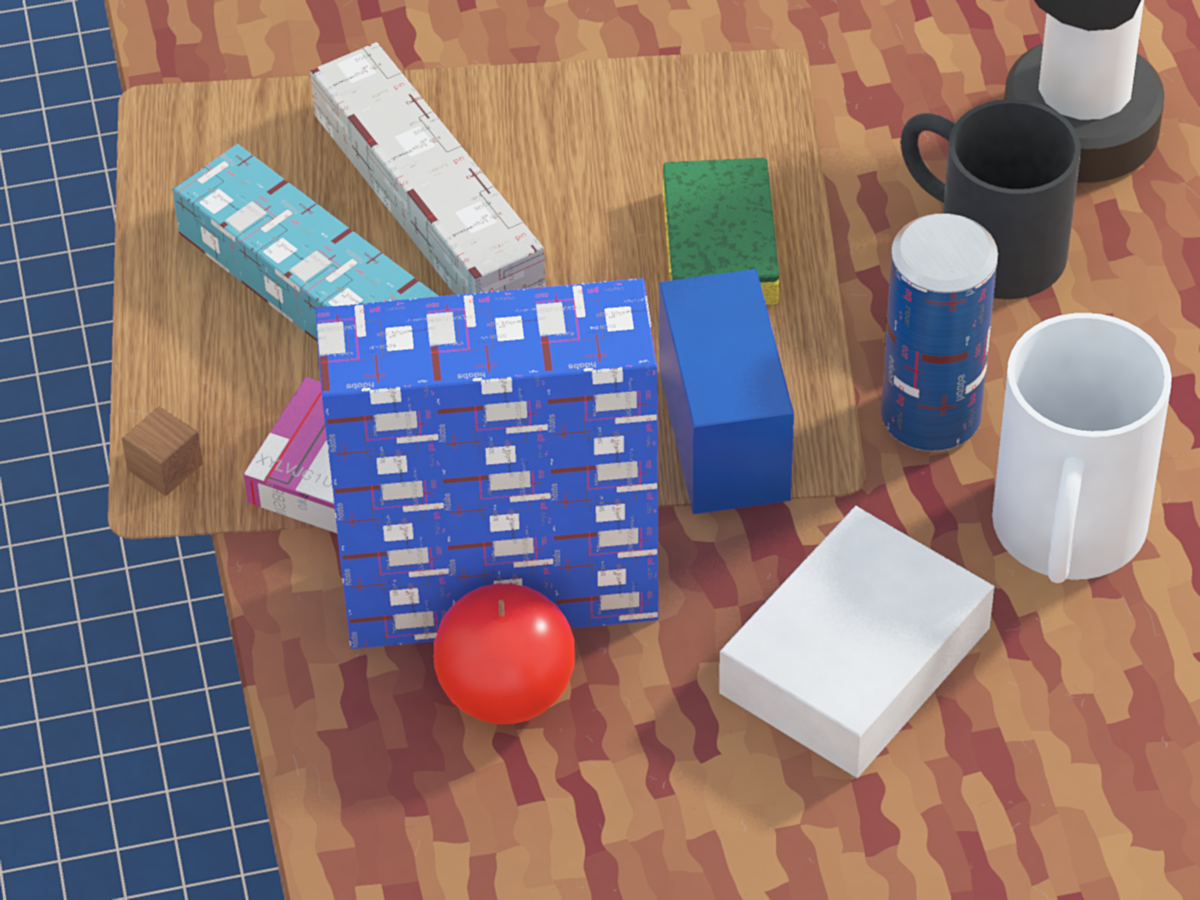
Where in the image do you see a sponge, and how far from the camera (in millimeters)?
(721, 220), 2015 millimeters

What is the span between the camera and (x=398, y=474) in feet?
5.79

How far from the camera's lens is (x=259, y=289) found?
6.601 feet

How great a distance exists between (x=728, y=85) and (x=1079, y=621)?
1.377ft

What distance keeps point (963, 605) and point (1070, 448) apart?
0.10 m

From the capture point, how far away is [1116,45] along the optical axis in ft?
6.58

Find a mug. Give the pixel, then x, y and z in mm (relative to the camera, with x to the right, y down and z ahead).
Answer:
[1072,475], at (231, 12, 1804)

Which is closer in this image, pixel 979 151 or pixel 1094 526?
pixel 1094 526

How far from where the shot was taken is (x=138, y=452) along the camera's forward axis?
1918 mm

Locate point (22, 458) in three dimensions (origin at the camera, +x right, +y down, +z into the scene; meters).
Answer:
(-0.466, 0.007, 2.976)

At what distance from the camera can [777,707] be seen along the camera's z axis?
1818 mm

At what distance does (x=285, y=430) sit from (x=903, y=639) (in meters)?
0.35

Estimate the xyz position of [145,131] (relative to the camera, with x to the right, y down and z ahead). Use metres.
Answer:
(-0.259, -0.181, 2.100)

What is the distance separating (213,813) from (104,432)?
0.39m

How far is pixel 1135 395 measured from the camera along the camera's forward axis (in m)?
1.87

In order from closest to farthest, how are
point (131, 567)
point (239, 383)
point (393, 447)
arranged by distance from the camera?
1. point (393, 447)
2. point (239, 383)
3. point (131, 567)

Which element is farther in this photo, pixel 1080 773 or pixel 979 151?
pixel 979 151

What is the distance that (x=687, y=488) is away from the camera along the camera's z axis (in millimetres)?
1924

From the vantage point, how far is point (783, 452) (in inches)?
74.38
